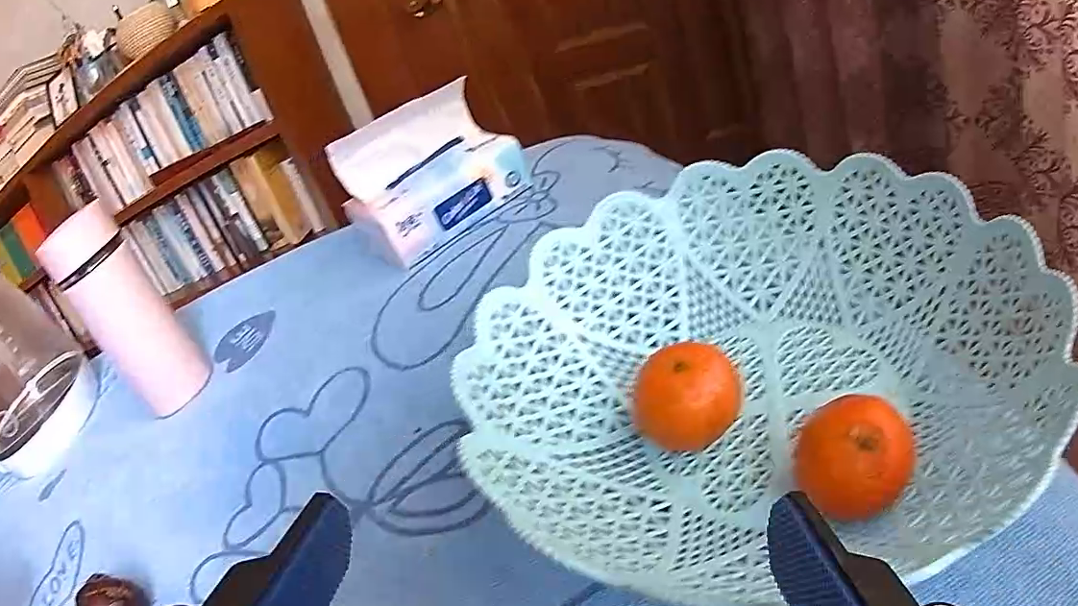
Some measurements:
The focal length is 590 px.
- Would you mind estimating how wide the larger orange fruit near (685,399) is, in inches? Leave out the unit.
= 1.5
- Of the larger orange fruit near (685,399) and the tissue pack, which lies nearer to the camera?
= larger orange fruit
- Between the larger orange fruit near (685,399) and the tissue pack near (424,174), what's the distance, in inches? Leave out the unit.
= 11.8
